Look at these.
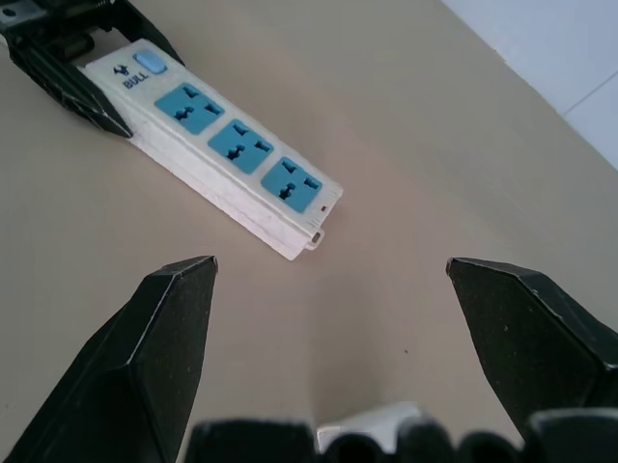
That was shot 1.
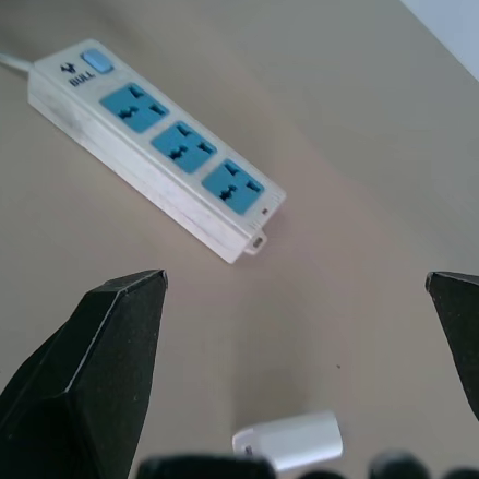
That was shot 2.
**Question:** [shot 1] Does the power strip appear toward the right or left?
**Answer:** left

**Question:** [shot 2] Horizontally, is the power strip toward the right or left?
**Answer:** left

